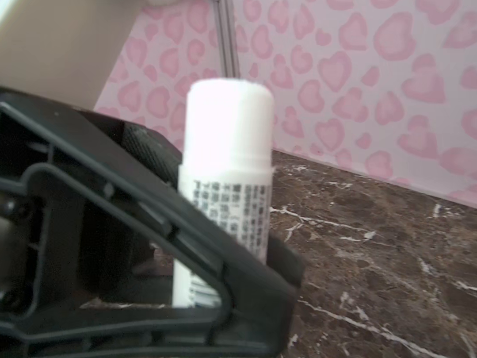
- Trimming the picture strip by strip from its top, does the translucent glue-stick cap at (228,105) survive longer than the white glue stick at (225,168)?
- No.
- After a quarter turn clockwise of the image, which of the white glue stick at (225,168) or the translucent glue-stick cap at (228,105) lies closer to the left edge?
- The white glue stick.
